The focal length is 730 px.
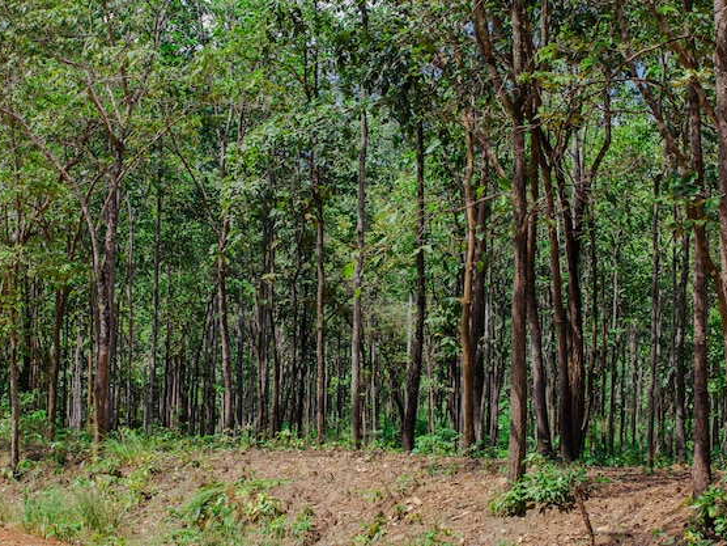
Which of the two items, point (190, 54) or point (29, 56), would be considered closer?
point (29, 56)

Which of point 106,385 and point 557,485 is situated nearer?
point 557,485

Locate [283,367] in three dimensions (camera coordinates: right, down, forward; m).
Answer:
(-3.42, 4.01, 31.02)

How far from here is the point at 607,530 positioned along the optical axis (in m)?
7.48

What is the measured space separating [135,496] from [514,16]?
28.8 feet

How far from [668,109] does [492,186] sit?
3.59 meters

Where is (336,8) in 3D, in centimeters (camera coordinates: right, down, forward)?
(-51, -506, 1398)

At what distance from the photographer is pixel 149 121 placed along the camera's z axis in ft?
45.5

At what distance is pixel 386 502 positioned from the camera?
381 inches

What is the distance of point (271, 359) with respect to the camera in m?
37.0

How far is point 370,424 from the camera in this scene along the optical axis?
3579cm

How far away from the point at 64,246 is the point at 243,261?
8785mm

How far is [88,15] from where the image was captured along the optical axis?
1282cm

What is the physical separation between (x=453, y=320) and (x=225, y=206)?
5140 millimetres

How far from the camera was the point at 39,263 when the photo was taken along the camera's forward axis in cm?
1269

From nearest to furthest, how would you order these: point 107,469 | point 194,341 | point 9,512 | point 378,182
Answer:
point 9,512 < point 107,469 < point 378,182 < point 194,341

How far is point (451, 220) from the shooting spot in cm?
1595

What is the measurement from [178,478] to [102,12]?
28.0ft

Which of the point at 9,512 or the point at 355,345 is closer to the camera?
the point at 9,512

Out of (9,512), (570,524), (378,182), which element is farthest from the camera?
(378,182)

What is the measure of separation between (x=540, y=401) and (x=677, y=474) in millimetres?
2193

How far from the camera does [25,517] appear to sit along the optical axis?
962cm

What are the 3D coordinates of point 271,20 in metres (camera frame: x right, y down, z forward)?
(-1.77, -4.84, 13.98)
